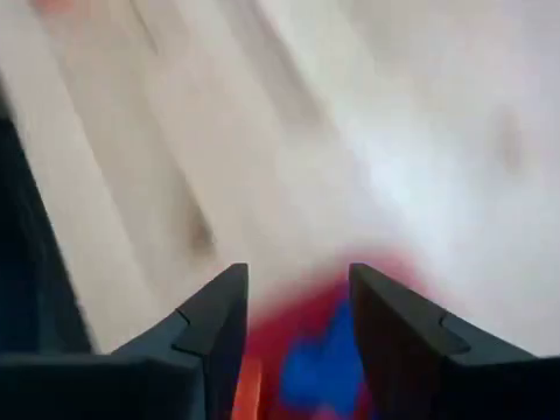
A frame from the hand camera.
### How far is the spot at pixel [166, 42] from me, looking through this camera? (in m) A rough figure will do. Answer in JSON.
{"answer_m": 0.25}

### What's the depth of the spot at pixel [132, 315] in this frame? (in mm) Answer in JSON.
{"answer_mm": 213}

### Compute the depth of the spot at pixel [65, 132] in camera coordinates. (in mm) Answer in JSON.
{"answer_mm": 244}

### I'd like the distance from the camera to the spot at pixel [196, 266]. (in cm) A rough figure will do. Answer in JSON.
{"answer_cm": 21}

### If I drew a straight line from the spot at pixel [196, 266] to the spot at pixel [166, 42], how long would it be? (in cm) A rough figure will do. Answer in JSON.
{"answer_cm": 15}

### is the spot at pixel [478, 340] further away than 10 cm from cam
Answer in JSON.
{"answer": false}

